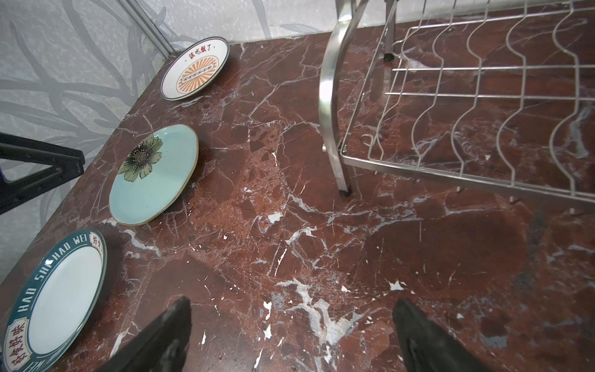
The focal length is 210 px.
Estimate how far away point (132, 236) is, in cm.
36.2
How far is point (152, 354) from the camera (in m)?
0.07
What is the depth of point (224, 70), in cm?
49.3
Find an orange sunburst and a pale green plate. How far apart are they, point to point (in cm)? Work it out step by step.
Orange sunburst: at (201, 70), depth ~ 51.9 cm
Pale green plate: at (158, 167), depth ~ 40.6 cm
Gap in the image plane ~ 23.7 cm
Depth gap = 51.9 - 40.6 = 11.3 cm
Total distance = sqrt(gap in the image plane**2 + depth gap**2) = sqrt(23.7**2 + 11.3**2) = 26.3 cm
